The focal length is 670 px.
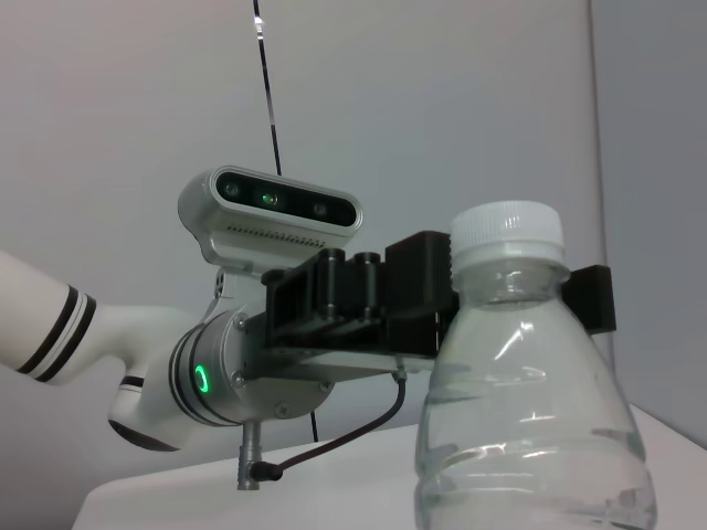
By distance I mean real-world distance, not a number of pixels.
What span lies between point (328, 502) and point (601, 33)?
55.6 centimetres

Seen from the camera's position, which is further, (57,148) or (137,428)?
(57,148)

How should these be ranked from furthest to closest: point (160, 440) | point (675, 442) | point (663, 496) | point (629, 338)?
point (629, 338)
point (675, 442)
point (663, 496)
point (160, 440)

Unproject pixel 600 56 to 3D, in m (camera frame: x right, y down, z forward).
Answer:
(0.258, -0.226, 0.727)

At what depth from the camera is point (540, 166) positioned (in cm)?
75.2

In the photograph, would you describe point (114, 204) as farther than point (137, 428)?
Yes

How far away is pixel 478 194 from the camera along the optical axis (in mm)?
750

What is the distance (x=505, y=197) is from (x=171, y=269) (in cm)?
37.4

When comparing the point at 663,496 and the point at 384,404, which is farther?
the point at 384,404

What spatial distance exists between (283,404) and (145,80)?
1.629 feet

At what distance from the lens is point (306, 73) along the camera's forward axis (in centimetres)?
70.9

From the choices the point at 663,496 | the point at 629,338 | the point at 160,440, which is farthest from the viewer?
the point at 629,338

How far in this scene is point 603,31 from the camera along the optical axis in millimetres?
716

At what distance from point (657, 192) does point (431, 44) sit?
0.277 metres

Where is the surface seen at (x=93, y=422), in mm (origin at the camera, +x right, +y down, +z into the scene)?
(-285, 167, 721)

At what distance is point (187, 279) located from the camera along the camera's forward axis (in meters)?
0.717

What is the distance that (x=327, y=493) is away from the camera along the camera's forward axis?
2.088 ft

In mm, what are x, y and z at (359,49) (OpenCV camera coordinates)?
(-1, -230, 710)

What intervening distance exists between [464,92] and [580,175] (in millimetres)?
163

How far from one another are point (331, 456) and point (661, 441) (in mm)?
332

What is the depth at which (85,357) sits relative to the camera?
0.374 m

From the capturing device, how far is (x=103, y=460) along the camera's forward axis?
28.70 inches

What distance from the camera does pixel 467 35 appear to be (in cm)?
72.1
